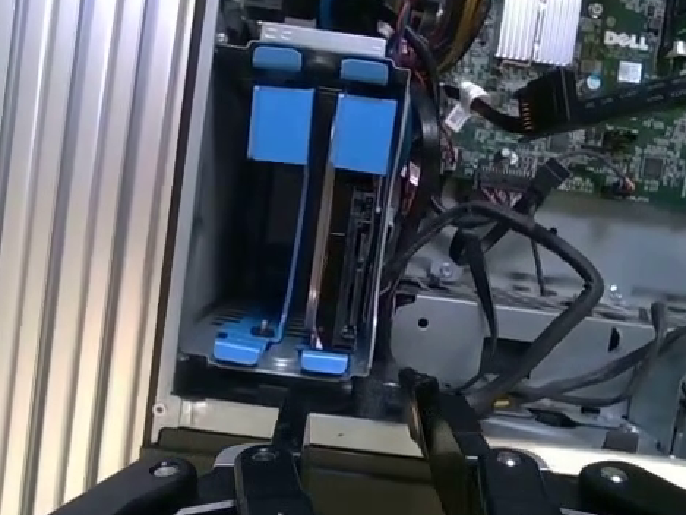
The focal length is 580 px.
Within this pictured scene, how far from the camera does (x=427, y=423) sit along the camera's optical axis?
0.496ft

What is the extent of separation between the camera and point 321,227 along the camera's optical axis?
0.212 m

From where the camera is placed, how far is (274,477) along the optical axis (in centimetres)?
10.5

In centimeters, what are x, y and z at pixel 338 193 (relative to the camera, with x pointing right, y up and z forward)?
(-0.2, 2.3, 20.8)

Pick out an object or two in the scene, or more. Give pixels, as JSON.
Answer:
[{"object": "grey drive cage", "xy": [240, 189]}]

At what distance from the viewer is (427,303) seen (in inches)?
10.47

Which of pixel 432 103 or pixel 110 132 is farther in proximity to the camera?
pixel 110 132

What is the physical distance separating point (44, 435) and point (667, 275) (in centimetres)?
40.3

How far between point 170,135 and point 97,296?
4.34 inches

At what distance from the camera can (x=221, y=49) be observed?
0.644 ft

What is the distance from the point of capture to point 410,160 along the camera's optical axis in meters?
0.243

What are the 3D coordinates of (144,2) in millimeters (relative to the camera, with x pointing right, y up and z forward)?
(-122, 157, 345)

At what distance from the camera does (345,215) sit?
0.687 feet

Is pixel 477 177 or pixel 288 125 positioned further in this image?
pixel 477 177

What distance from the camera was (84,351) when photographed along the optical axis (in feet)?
1.178

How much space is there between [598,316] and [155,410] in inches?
7.97

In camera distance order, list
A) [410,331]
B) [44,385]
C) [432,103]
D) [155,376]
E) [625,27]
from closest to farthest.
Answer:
[155,376]
[432,103]
[410,331]
[625,27]
[44,385]

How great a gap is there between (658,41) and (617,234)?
0.115 m
